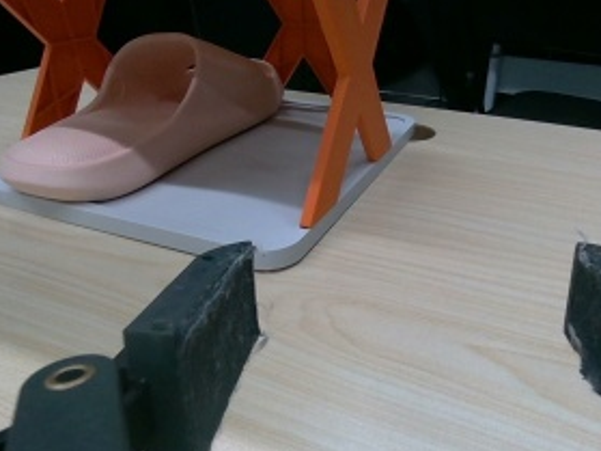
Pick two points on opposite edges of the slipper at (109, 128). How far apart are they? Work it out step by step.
Actual size: about 19.9 cm
Opposite edges: (9, 183), (242, 56)
Size in the image = sqrt((242 - 9)^2 + (183 - 56)^2) = 265 px
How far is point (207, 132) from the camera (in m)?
0.37
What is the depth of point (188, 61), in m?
0.39
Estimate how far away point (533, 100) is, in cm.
129.3
